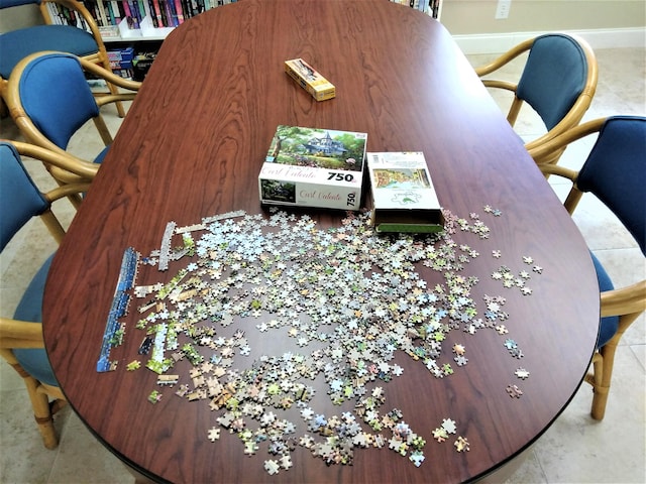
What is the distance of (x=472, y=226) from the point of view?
1.17 metres

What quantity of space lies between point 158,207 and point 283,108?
22.7 inches

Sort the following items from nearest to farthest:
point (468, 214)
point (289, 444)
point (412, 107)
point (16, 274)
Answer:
point (289, 444), point (468, 214), point (412, 107), point (16, 274)

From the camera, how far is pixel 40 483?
1551mm

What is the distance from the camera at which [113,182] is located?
1.28m

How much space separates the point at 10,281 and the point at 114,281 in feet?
4.99

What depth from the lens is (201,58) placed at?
181 cm

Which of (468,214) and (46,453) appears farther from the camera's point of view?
(46,453)

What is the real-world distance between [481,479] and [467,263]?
0.46 m

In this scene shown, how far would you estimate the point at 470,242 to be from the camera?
3.71ft

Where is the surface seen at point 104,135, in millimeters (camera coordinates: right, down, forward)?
(-944, -460, 2021)

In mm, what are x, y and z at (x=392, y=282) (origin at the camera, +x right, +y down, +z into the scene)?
(154, 91, 1043)

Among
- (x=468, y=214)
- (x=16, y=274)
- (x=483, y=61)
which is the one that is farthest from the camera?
(x=483, y=61)

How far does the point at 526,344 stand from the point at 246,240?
2.15 feet

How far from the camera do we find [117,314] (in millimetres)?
978

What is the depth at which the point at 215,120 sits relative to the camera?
151 centimetres

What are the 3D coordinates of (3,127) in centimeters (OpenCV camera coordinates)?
(-212, -76, 311)

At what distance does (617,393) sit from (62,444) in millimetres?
2048

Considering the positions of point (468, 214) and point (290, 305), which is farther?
point (468, 214)

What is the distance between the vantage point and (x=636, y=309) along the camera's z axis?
3.76 ft

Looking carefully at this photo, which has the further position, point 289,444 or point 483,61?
point 483,61

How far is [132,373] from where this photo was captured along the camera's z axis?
2.92 feet

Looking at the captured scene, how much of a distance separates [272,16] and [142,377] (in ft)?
5.79
